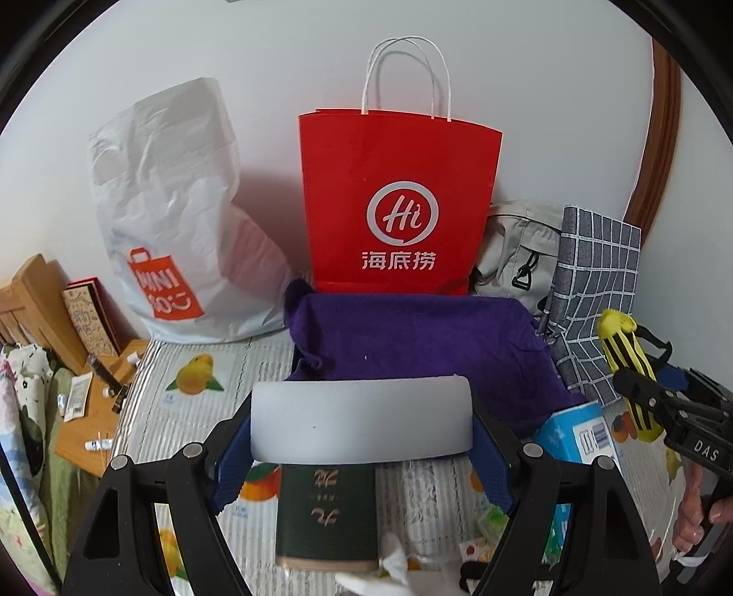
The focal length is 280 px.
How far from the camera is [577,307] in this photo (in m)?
0.336

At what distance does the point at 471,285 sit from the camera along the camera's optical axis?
0.452 m

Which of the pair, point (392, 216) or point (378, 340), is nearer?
point (392, 216)

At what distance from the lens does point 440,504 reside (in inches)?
9.12

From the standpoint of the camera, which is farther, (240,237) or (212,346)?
(212,346)

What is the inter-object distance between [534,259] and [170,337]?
1.820 ft

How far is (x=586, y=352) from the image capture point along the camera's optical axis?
1.152 ft

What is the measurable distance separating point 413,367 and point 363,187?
22.4cm

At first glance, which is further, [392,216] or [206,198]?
[392,216]

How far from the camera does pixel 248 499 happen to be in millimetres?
226

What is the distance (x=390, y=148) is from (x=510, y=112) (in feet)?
0.821

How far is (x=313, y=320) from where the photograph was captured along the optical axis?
37.3 cm

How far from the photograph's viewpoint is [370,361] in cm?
35.0

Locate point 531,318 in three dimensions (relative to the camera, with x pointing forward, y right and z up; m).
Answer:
(0.365, 0.251, 0.000)

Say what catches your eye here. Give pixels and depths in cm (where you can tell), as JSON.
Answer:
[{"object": "blue carton", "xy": [577, 433], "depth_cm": 21.7}, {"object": "wooden side table", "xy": [91, 413]}, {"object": "red paper bag", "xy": [394, 206], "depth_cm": 30.3}, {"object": "fruit-print bedcover", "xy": [192, 413], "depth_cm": 28.4}, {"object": "white plastic bag", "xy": [170, 238], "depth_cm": 21.4}]

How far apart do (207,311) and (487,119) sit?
47.1 centimetres

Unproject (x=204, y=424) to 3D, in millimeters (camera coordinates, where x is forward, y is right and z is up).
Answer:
(277, -186, -124)

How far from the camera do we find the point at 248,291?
30.3 centimetres
